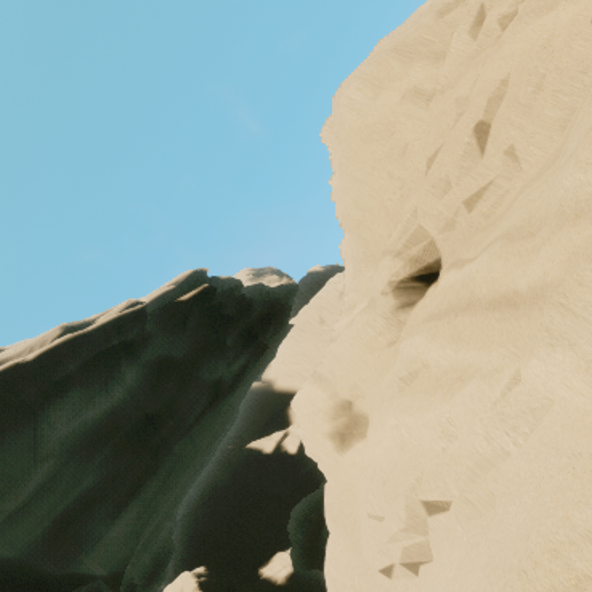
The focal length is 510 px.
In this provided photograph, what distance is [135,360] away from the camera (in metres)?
15.5

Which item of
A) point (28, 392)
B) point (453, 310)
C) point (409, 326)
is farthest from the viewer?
point (28, 392)

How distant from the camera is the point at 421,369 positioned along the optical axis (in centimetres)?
406

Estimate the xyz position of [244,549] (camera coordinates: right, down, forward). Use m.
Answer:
(-4.68, 24.17, 49.60)

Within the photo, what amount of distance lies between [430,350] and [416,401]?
0.42 meters

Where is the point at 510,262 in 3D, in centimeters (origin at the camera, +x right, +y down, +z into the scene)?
(138, -22, 318)

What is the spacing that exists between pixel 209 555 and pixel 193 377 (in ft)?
131

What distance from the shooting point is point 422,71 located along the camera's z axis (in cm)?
590

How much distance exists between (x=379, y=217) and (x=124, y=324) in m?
10.4

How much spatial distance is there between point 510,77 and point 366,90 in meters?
2.88

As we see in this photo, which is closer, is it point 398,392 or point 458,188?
point 398,392

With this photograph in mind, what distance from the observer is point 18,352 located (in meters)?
14.9

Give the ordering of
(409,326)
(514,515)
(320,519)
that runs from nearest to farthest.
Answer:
(514,515), (409,326), (320,519)

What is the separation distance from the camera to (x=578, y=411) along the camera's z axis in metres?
2.54

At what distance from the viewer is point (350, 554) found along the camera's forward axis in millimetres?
5646

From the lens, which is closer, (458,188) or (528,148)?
(528,148)

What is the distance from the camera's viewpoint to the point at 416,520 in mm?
3834

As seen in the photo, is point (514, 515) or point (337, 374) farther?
point (337, 374)

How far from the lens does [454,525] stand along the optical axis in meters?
3.39

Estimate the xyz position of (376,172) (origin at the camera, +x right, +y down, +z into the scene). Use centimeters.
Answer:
(106, -160, 657)

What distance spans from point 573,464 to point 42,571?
18477 millimetres

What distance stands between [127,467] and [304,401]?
1146 cm

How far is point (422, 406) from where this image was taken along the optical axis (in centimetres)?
371
